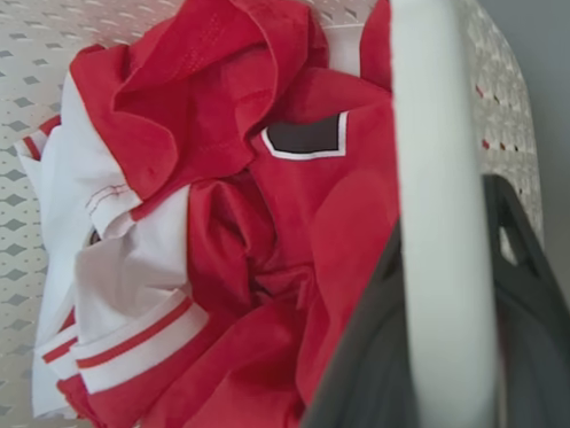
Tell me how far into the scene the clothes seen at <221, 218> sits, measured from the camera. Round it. It's about 22 cm away.
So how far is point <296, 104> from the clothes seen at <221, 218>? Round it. 5 cm
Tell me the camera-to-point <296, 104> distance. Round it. The camera is 21 cm from point <296, 104>.
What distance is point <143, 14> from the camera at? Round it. 23 cm, roughly.
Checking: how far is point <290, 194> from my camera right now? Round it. I'd say 21 cm.
